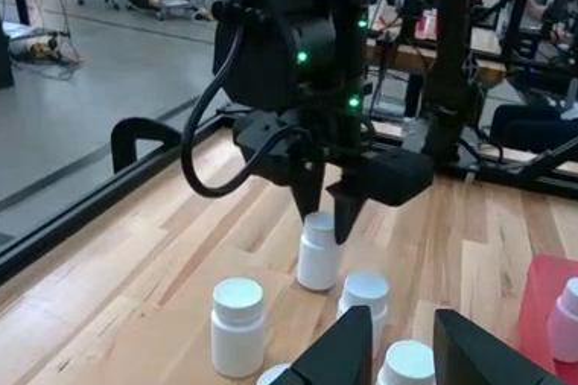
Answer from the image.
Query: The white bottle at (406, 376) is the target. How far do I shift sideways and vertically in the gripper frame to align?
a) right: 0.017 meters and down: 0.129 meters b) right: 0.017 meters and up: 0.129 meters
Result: a)
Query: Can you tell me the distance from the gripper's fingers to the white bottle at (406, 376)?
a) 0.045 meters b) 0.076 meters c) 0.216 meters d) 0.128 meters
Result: c)
